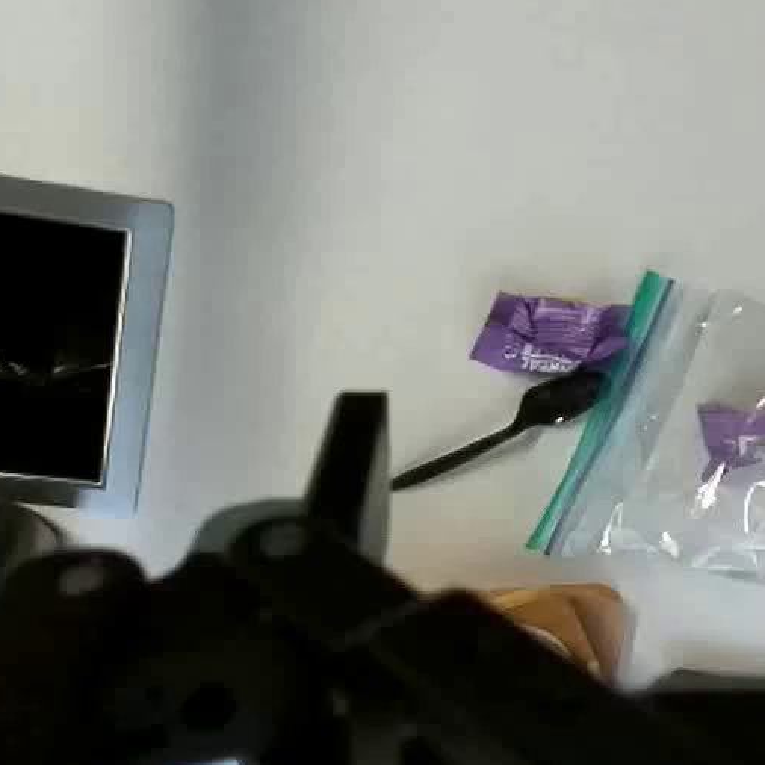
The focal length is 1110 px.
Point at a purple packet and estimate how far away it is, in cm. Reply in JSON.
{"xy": [543, 337], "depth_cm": 53.7}
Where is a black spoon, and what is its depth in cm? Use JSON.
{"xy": [557, 398], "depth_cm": 56.1}
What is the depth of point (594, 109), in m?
0.49
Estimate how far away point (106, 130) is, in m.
0.47
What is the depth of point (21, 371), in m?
0.53
